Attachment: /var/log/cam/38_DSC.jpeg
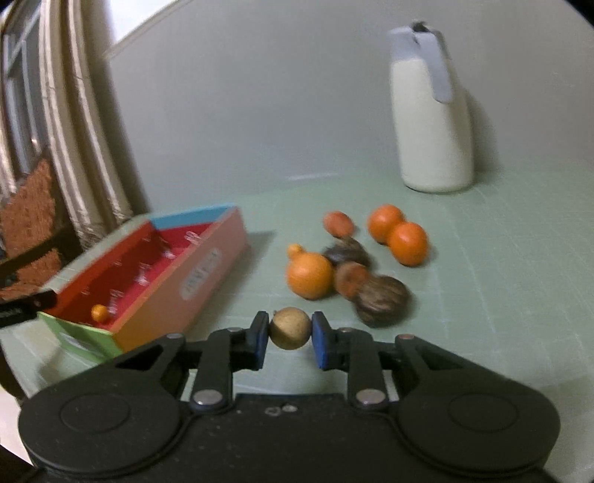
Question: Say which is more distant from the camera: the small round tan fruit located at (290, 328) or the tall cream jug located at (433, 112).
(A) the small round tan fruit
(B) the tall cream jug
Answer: B

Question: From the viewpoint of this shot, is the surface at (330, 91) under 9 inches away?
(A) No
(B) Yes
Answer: A

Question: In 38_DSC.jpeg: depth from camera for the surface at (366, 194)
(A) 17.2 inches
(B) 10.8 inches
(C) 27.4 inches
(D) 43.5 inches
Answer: A

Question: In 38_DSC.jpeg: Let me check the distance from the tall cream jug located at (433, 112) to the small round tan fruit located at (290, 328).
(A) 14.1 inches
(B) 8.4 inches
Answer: A

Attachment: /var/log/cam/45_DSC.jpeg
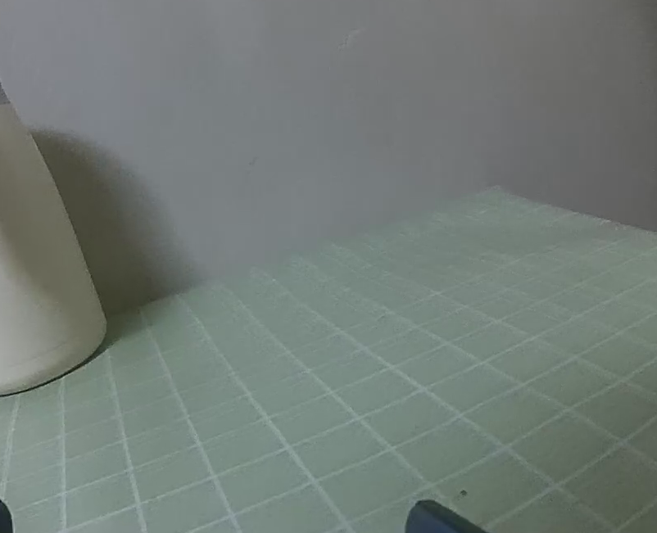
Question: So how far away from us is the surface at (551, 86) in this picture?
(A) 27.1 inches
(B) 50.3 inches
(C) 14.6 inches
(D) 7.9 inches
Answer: A

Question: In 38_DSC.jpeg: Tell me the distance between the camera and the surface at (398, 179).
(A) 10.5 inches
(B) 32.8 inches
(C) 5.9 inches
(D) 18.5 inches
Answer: D

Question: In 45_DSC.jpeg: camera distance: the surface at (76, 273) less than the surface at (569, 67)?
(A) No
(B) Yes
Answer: B

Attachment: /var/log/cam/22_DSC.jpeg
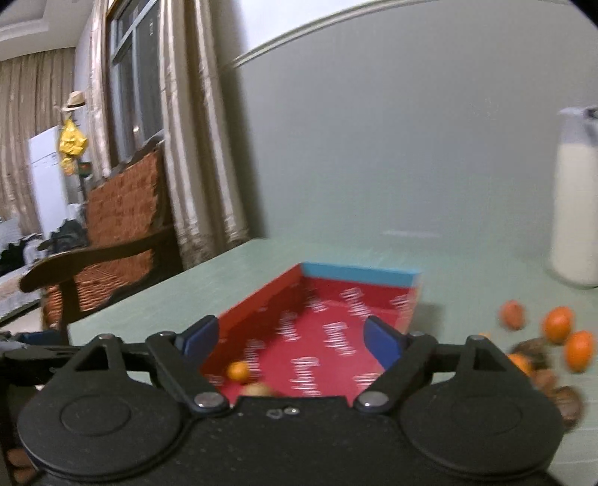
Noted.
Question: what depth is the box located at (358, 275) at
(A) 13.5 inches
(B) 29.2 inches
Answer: A

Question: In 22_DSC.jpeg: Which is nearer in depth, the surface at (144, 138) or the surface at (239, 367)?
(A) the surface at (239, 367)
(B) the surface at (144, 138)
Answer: A

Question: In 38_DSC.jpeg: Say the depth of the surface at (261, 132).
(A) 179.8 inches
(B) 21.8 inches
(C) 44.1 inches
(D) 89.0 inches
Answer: B

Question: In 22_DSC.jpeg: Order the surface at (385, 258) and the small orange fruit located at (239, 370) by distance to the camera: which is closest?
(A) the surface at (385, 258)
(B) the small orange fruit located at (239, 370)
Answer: B

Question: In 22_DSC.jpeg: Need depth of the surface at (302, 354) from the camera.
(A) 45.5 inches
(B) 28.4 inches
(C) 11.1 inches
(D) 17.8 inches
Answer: C

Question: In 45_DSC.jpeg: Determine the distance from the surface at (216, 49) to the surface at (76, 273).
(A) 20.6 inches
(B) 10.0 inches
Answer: B

